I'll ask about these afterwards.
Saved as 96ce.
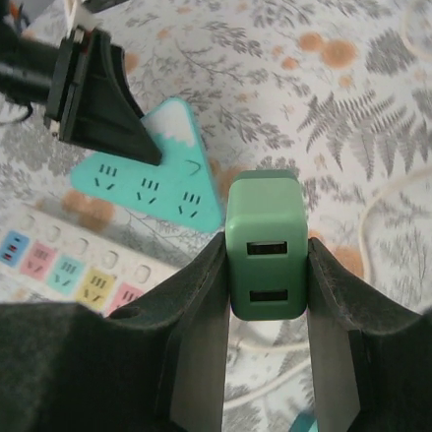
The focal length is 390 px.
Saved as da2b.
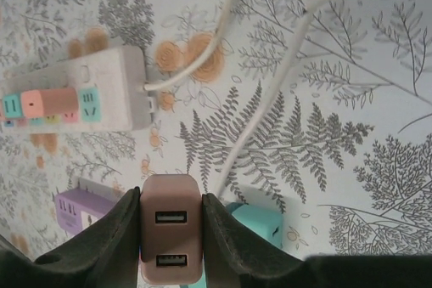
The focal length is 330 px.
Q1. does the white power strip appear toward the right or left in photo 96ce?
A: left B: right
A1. A: left

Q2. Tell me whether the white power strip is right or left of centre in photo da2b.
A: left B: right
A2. A: left

